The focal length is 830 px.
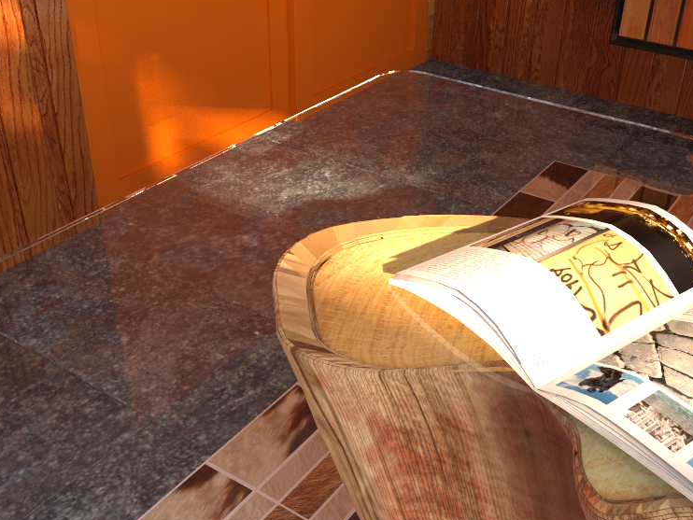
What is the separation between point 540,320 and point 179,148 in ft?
6.20

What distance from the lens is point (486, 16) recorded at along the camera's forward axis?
327cm

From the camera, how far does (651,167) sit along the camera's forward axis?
1122mm

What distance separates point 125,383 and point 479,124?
2.35ft

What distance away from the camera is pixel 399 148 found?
45.8 inches

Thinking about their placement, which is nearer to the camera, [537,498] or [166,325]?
[537,498]

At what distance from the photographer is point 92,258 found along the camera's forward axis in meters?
0.91

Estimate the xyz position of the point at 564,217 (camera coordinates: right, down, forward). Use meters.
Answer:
(0.25, -0.05, 0.93)

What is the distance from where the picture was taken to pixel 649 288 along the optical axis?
826 mm

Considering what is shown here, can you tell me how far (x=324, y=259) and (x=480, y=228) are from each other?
20 cm

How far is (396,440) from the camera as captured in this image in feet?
2.21

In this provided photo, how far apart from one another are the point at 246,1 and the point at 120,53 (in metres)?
0.50

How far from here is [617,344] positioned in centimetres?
78

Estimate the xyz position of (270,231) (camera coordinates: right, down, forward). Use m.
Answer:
(-0.09, -0.03, 0.96)

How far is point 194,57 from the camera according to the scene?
241cm

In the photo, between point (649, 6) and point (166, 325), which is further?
point (649, 6)

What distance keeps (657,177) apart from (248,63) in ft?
5.78

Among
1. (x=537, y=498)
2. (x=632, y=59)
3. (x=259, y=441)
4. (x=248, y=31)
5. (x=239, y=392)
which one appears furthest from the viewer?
(x=632, y=59)

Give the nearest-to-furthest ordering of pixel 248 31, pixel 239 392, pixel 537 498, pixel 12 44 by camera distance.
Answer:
pixel 537 498, pixel 239 392, pixel 12 44, pixel 248 31

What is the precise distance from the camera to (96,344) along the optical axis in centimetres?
78

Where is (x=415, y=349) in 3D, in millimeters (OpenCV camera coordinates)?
(64, 84, 774)

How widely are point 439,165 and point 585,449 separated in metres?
0.54

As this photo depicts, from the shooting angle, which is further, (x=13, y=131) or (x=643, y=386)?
(x=13, y=131)
